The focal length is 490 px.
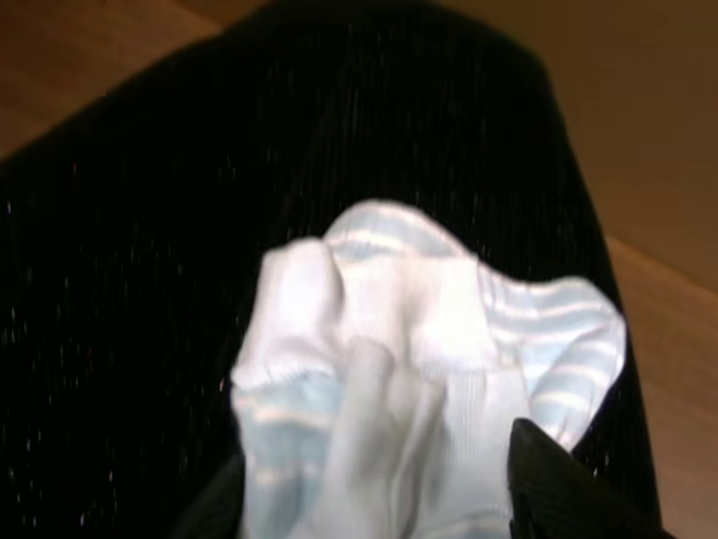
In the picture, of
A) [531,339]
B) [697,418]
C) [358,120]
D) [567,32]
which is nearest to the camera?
[531,339]

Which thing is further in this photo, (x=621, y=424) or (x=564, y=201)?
(x=564, y=201)

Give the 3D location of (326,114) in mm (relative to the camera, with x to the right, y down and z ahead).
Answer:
(-12, -59, 187)

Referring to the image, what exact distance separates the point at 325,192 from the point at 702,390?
320 mm

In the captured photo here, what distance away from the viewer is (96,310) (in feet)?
0.47

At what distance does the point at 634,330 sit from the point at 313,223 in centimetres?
27.6

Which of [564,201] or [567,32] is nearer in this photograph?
[564,201]

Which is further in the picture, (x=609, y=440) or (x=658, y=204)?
(x=658, y=204)

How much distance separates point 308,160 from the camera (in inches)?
7.04

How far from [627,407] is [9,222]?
0.687 ft

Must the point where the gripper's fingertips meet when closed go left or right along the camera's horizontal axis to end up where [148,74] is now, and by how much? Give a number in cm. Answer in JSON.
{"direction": "left", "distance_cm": 8.3}

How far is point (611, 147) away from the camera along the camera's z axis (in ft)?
0.95

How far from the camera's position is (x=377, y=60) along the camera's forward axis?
198 mm

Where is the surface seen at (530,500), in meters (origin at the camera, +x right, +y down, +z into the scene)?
(0.028, 0.038, 0.077)

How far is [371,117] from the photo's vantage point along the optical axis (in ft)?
0.62

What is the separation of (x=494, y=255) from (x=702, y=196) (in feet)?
0.67

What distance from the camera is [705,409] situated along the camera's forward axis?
323 mm

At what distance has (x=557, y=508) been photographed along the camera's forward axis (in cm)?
6.6

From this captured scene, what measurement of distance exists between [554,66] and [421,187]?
139mm

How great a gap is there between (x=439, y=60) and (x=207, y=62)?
9.3 centimetres

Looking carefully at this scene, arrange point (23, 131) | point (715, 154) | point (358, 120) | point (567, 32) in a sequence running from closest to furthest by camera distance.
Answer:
point (358, 120) < point (567, 32) < point (715, 154) < point (23, 131)

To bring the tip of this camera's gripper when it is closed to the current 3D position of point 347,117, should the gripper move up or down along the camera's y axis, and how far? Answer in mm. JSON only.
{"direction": "up", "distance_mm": 93}

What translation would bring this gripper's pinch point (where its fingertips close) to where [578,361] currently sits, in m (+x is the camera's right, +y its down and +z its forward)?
(0.062, -0.006, 0.050)

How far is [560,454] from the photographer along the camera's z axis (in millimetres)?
74

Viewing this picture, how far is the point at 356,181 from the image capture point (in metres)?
0.18

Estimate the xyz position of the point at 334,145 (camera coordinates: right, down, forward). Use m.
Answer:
(-0.009, -0.046, 0.183)

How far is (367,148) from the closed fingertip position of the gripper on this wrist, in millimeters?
120
